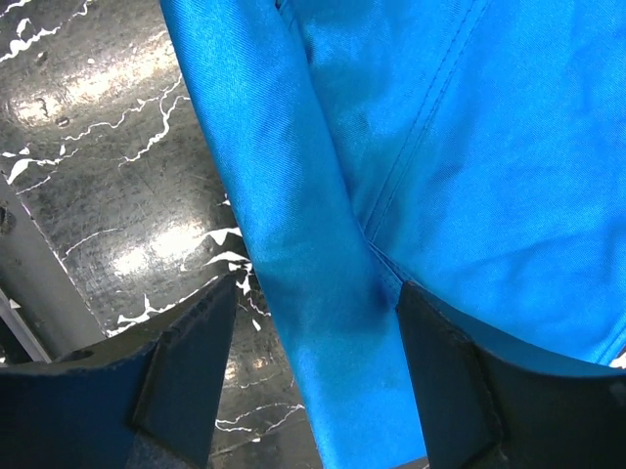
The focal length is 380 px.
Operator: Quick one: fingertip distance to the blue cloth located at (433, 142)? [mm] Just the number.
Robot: 81
